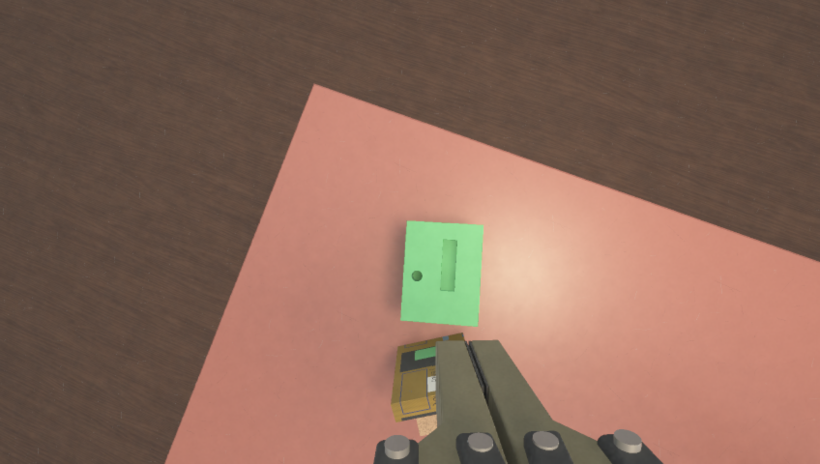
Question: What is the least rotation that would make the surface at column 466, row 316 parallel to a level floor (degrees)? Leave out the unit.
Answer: 0

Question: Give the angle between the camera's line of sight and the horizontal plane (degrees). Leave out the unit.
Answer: 84

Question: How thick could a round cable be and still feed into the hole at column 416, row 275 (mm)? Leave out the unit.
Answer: 10

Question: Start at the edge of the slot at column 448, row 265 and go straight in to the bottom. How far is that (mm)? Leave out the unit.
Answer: 9

